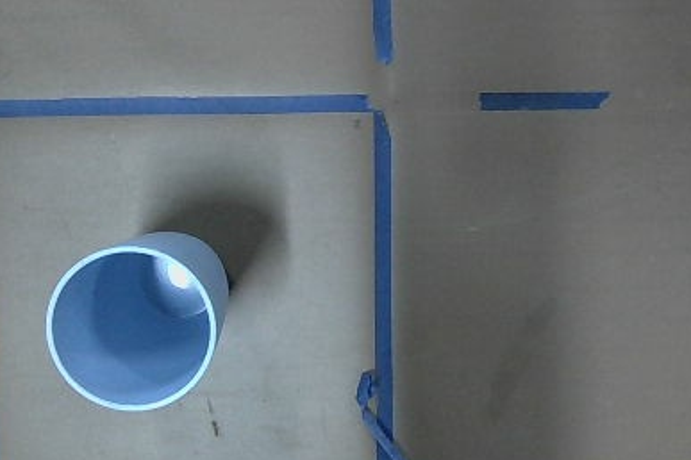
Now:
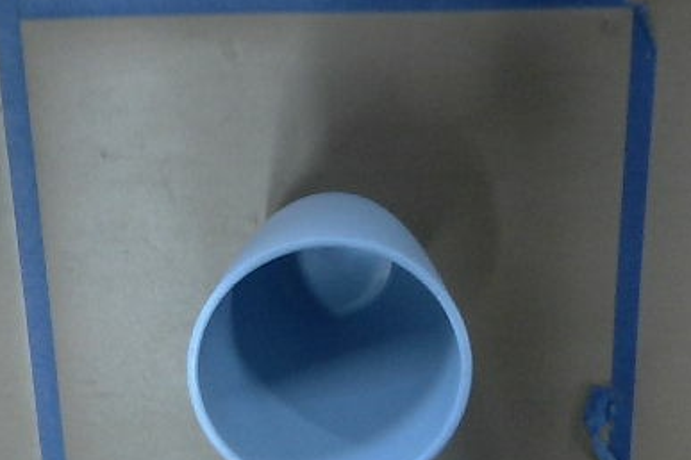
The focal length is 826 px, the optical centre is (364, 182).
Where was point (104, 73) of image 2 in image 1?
[27, 153]
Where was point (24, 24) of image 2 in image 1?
out of view
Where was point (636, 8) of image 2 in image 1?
[376, 112]
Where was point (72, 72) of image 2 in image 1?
[6, 152]
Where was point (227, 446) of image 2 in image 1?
[73, 379]
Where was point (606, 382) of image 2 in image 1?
[372, 369]
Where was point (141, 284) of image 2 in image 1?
[49, 296]
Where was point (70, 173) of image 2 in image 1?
[3, 219]
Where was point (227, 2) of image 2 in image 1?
[108, 107]
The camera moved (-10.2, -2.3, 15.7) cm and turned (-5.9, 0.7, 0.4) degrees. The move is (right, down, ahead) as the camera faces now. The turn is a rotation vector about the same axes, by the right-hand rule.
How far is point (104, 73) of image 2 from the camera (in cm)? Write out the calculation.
In image 1: (27, 153)
Lens distortion: small
With the camera's turn undone = (27, 153) rotated by (5.9, -0.7, -0.4) degrees = (12, 69)
Disparity in x = 12 - 104 = -92 px
Pixels from centre = 12 - 364 = -352 px
Depth = (focal length × move right - pixels from centre × move ahead) / disparity = (826 × (-10.2) - (-352) × 15.7) / (-92) = (-8425.2 - (-5526.4)) / (-92) = -2898.8 / (-92) = 31.5 cm
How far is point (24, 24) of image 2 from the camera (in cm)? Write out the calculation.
In image 1: out of view, so can't triangulate
Depth ≈ 30.9 cm
